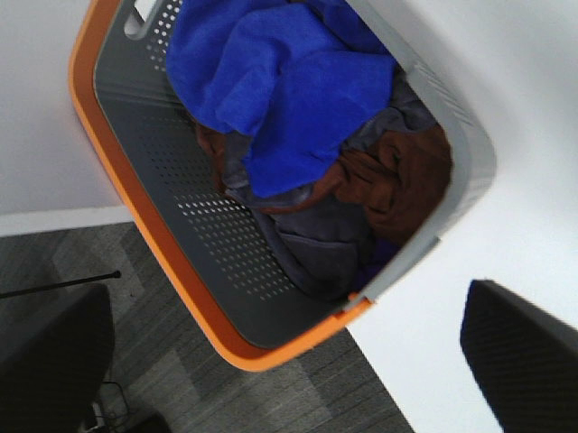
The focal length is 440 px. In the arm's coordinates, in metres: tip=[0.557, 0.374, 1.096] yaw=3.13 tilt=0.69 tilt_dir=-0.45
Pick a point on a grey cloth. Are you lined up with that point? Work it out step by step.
Grey cloth: at (316, 235)
Spot straight below the gripper: (514, 207)
Gap right in the image ≈ -0.165 m
Gap up in the image ≈ -0.037 m
Image right, in the arm's axes = (cos(yaw), sin(yaw)) = (cos(3.13), sin(3.13)) = (-1.000, 0.012)
Image up, in the arm's axes = (-sin(yaw), cos(yaw)) = (-0.012, -1.000)
Move = gap right × image right + gap up × image up = -0.165 × (-1.000, 0.012) + (-0.037) × (-0.012, -1.000) = (0.165, 0.035) m
Goal = tip + move = (0.557, 0.374) + (0.165, 0.035) = (0.722, 0.409) m
Length of the move = √(0.165² + 0.035²) = 0.169 m
Lined up (within 0.02 m)? 0.169 ≥ 0.02, so no
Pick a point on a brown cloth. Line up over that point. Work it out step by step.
Brown cloth: at (397, 179)
Spot straight below the gripper: (514, 207)
Gap right in the image ≈ -0.093 m
Gap up in the image ≈ 0.022 m
Image right, in the arm's axes = (cos(yaw), sin(yaw)) = (cos(3.13), sin(3.13)) = (-1.000, 0.012)
Image up, in the arm's axes = (-sin(yaw), cos(yaw)) = (-0.012, -1.000)
Move = gap right × image right + gap up × image up = -0.093 × (-1.000, 0.012) + 0.022 × (-0.012, -1.000) = (0.093, -0.023) m
Goal = tip + move = (0.557, 0.374) + (0.093, -0.023) = (0.650, 0.351) m
Length of the move = √(0.093² + (-0.023)²) = 0.096 m
Already lined up (within 0.02 m)? 0.096 ≥ 0.02, so no
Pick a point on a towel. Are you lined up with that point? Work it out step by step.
Towel: at (280, 81)
Spot straight below the gripper: (514, 207)
Gap right in the image ≈ -0.204 m
Gap up in the image ≈ 0.117 m
Image right, in the arm's axes = (cos(yaw), sin(yaw)) = (cos(3.13), sin(3.13)) = (-1.000, 0.012)
Image up, in the arm's axes = (-sin(yaw), cos(yaw)) = (-0.012, -1.000)
Move = gap right × image right + gap up × image up = -0.204 × (-1.000, 0.012) + 0.117 × (-0.012, -1.000) = (0.203, -0.119) m
Goal = tip + move = (0.557, 0.374) + (0.203, -0.119) = (0.760, 0.255) m
Length of the move = √(0.203² + (-0.119)²) = 0.235 m
Lined up (within 0.02 m)? 0.235 ≥ 0.02, so no
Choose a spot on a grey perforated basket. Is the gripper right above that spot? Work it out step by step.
Grey perforated basket: at (180, 243)
Spot straight below the gripper: (514, 207)
Gap right in the image ≈ -0.253 m
Gap up in the image ≈ -0.042 m
Image right, in the arm's axes = (cos(yaw), sin(yaw)) = (cos(3.13), sin(3.13)) = (-1.000, 0.012)
Image up, in the arm's axes = (-sin(yaw), cos(yaw)) = (-0.012, -1.000)
Move = gap right × image right + gap up × image up = -0.253 × (-1.000, 0.012) + (-0.042) × (-0.012, -1.000) = (0.254, 0.039) m
Goal = tip + move = (0.557, 0.374) + (0.254, 0.039) = (0.811, 0.413) m
Length of the move = √(0.254² + 0.039²) = 0.257 m
Lined up (within 0.02 m)? 0.257 ≥ 0.02, so no
